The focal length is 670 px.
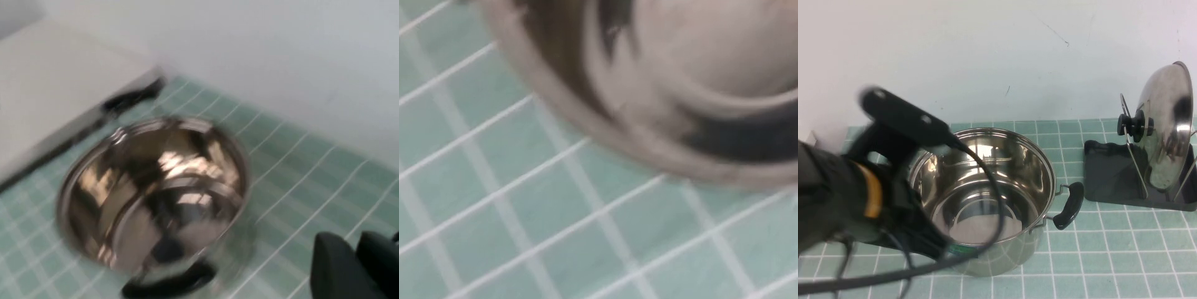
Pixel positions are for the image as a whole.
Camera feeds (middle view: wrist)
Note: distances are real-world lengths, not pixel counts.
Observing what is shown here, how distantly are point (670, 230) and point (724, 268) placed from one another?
0.116ft

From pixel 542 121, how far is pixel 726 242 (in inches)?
5.06

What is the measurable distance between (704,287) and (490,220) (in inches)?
5.19

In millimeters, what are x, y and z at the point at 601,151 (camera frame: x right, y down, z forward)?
(2, 1, 391)

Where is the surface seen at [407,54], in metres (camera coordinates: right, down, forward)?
(-0.122, -0.061, 0.431)

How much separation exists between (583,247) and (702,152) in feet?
0.284

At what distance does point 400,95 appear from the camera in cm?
42.7

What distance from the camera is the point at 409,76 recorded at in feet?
1.402

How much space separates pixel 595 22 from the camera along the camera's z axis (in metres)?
0.380

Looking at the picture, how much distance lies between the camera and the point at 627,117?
1.233 feet

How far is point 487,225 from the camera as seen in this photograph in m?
0.399

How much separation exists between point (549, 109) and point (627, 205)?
7.5cm

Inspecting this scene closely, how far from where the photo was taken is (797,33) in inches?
14.64

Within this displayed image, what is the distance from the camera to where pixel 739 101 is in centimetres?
37.1

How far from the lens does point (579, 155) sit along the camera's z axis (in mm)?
394

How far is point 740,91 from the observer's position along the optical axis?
372 millimetres

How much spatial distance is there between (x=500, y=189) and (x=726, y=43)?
0.156 meters

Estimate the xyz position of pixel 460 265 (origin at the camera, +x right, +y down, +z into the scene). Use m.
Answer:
(-0.083, 0.070, 0.399)
